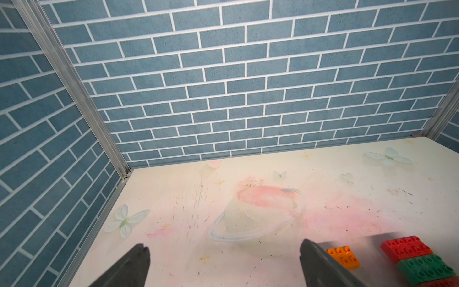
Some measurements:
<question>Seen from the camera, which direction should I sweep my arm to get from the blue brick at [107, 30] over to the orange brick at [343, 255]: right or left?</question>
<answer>right</answer>
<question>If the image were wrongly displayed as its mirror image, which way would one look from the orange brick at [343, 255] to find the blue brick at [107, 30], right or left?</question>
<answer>right</answer>
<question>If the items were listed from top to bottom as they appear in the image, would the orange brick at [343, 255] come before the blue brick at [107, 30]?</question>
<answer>no</answer>
